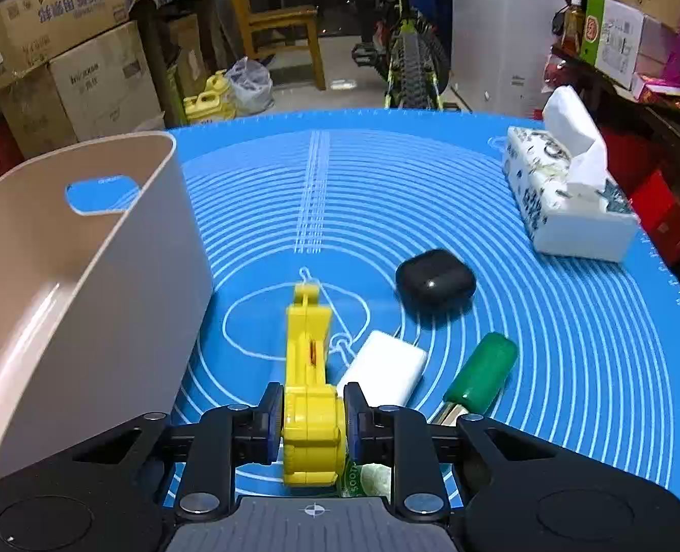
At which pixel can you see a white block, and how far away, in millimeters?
[386,368], 195 millimeters

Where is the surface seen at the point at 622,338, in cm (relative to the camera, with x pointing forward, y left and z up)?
(21.9, -20.7, -4.0)

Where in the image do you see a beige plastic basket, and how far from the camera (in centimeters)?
(62,274), 28.0 centimeters

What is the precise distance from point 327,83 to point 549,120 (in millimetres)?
1832

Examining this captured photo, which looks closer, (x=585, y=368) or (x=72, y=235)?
(x=585, y=368)

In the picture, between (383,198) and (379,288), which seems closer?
(379,288)

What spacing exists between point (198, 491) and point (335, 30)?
10.890 ft

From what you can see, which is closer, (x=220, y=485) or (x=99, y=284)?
(x=220, y=485)

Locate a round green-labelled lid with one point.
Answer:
(365,480)

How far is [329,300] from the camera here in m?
0.259

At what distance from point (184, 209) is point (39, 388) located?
129 millimetres

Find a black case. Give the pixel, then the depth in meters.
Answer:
(434, 282), 0.234 meters

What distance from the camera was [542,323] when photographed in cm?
23.4

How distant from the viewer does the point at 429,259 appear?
248 mm

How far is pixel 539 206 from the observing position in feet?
0.868

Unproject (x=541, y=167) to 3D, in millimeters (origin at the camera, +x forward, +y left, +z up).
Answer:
(274, -166, 92)

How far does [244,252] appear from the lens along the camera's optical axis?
0.299 m

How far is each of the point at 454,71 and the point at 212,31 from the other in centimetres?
118.1

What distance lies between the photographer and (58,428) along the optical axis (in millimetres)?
98

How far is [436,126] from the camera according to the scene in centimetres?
43.9

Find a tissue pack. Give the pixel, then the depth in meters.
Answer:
(567, 198), 0.246 meters

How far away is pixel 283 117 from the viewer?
478 millimetres
